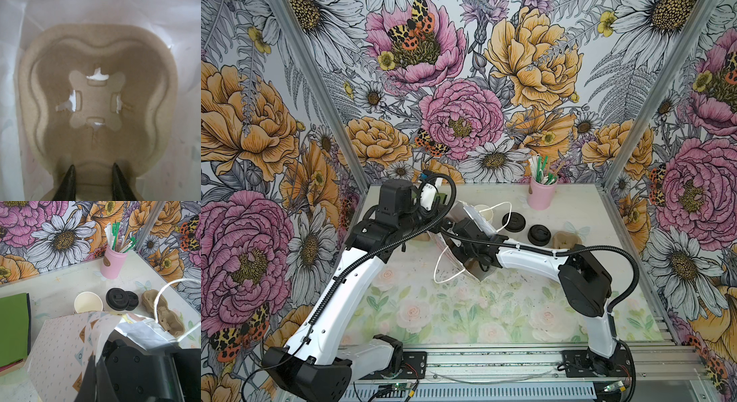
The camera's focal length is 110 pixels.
What distance separates the point at x=46, y=98 from the camera in metres? Round it.
From where the picture was taken, the point at x=46, y=98 is about 0.08 m away.

At what distance from the camera does the point at x=152, y=122 appear in metres? Round it.
Seen from the camera, the point at x=152, y=122 lies at a depth of 0.08 m.

Estimate the camera's range to the point at x=126, y=177. I need it in metres. Round it.
The point at x=126, y=177 has a depth from the camera of 0.08 m.

depth from camera for the point at x=54, y=171
I need it in metres. Round it.
Relative to the camera, the point at x=54, y=171 sits at a depth of 0.08 m.

Give me the depth of the point at x=41, y=105. I need it in metres. Round it.
The point at x=41, y=105 lies at roughly 0.08 m from the camera.

